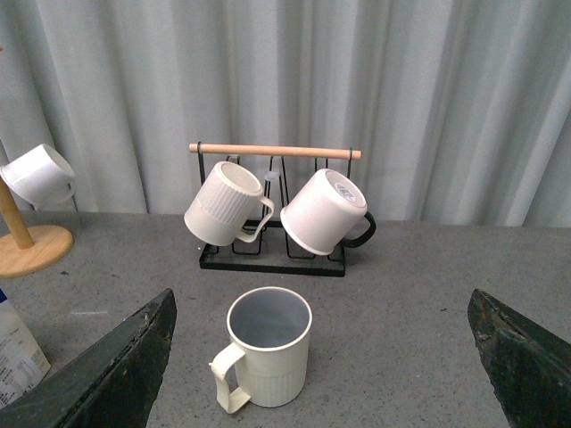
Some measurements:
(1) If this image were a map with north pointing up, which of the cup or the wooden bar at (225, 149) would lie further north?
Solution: the wooden bar
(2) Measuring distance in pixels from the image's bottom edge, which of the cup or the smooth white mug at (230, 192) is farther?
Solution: the smooth white mug
